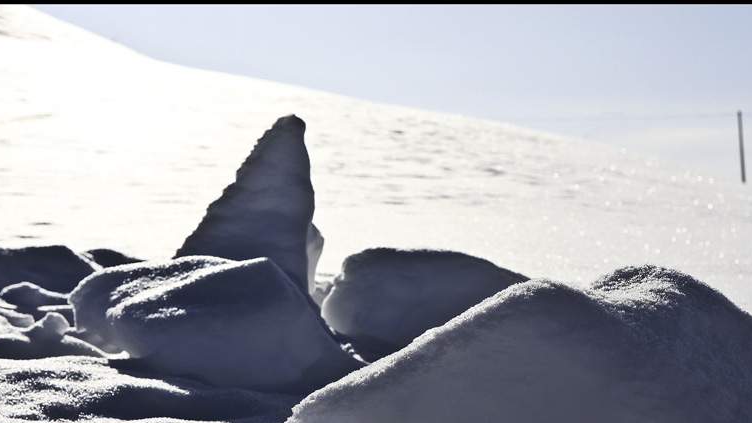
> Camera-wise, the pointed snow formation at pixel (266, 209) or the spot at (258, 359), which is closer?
The spot at (258, 359) is nearer the lens.
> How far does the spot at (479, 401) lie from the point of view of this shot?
I'd estimate 162.5 centimetres.
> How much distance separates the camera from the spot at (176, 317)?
Its depth is about 235.8 centimetres.
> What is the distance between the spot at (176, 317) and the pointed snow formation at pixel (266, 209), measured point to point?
Estimated: 51.6 centimetres.
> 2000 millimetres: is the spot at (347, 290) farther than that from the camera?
yes
